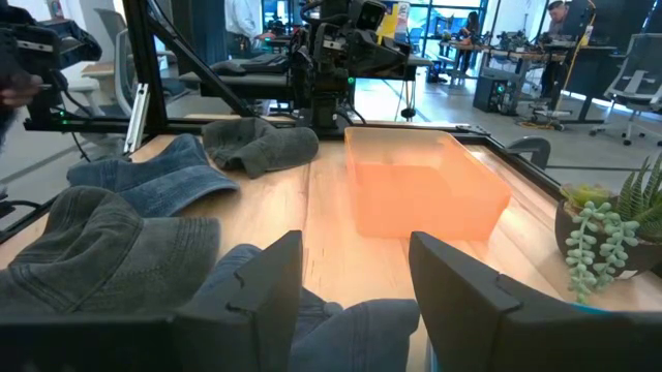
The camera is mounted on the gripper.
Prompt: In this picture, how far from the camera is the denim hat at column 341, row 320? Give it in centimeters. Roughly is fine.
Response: About 22 centimeters

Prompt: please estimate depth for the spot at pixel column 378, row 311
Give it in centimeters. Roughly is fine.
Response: About 22 centimeters

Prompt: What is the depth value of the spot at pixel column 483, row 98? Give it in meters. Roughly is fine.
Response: About 4.48 meters

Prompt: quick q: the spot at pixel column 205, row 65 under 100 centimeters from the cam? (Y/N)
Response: Y

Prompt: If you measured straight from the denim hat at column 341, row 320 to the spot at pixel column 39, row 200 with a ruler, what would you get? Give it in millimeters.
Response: About 531 millimeters

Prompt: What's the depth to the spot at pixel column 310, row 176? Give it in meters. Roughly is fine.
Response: About 0.56 meters

